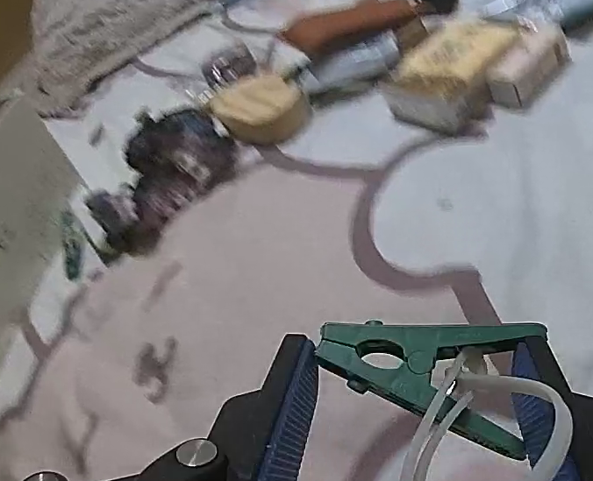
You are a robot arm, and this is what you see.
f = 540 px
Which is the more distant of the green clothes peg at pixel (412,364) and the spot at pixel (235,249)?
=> The spot at pixel (235,249)
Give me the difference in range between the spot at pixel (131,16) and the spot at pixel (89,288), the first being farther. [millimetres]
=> 265 mm
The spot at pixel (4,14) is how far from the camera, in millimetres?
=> 1044 mm
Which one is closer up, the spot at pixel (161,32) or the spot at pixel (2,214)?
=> The spot at pixel (2,214)
